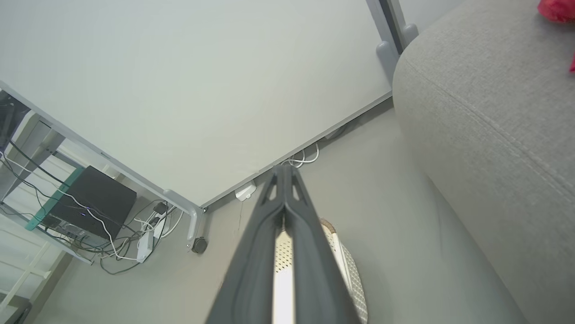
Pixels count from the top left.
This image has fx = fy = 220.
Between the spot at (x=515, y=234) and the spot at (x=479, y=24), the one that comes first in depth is the spot at (x=515, y=234).
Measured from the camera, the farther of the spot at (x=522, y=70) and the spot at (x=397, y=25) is the spot at (x=397, y=25).
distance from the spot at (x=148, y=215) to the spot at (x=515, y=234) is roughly 182 centimetres
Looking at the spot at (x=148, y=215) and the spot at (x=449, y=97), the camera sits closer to the spot at (x=449, y=97).
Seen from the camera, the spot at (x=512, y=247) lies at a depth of 20 centimetres.
